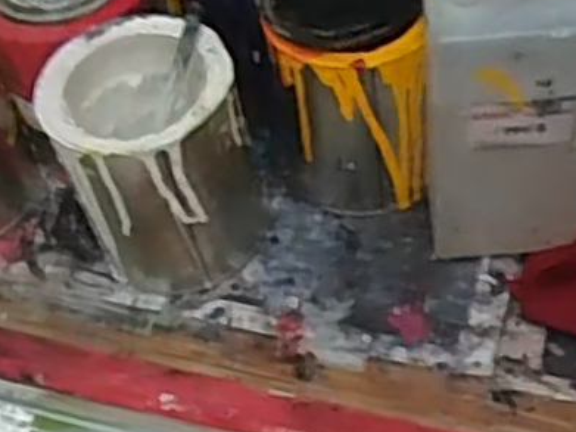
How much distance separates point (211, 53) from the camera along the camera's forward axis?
58.1 cm

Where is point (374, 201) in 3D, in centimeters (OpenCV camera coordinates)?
(5.8, -1.0, 67.0)

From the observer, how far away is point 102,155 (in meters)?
0.538

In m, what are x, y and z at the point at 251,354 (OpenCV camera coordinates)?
(-0.022, 0.084, 0.616)

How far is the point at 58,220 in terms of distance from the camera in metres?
0.692

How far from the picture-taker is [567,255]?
594mm

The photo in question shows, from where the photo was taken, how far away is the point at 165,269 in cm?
64.3

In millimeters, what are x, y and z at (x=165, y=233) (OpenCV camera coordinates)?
(-75, 11, 630)

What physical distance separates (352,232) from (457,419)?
5.72 inches

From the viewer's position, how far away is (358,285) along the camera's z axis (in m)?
0.633

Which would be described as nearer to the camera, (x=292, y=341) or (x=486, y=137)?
(x=486, y=137)

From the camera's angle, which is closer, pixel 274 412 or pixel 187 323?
pixel 274 412

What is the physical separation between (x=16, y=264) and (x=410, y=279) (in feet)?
0.844

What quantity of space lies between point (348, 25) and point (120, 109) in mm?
171

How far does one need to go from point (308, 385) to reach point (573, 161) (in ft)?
0.666

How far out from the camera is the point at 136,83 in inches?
25.14

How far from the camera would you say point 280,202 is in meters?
0.682

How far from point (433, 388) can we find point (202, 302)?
0.155m

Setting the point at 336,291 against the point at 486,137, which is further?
the point at 336,291

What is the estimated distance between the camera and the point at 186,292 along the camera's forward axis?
64.2 centimetres

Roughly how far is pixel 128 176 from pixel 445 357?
8.40 inches
